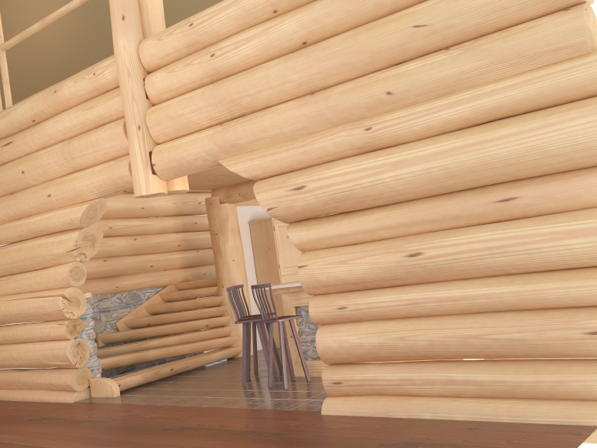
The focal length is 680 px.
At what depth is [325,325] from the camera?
22.5ft

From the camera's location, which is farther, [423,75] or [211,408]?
[211,408]

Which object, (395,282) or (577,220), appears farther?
(395,282)

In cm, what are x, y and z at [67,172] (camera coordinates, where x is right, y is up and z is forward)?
(-325, 72, 957)

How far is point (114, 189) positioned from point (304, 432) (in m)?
4.38

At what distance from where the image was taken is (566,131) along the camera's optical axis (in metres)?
5.22

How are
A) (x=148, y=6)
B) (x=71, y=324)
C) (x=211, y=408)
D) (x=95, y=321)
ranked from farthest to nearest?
(x=95, y=321), (x=71, y=324), (x=148, y=6), (x=211, y=408)

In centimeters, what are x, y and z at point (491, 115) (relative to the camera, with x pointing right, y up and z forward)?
(160, 89, 572)

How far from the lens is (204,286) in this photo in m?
12.7

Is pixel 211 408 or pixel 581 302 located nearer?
pixel 581 302

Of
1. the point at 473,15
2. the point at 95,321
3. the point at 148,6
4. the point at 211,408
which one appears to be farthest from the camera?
the point at 95,321

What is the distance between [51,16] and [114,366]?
5204 millimetres

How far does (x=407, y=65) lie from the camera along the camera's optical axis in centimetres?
615

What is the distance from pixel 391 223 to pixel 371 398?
1.68m

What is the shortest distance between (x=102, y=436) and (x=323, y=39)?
468 cm

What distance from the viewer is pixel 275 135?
709 centimetres

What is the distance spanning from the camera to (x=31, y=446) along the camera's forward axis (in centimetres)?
701

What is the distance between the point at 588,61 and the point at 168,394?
6.57 metres

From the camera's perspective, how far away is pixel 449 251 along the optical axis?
5858 millimetres

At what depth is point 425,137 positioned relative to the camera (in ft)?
20.2

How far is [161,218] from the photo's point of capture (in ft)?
42.3

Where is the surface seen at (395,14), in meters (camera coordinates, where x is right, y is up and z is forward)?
(0.87, 1.88, 6.24)

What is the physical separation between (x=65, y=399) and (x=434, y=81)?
691 centimetres
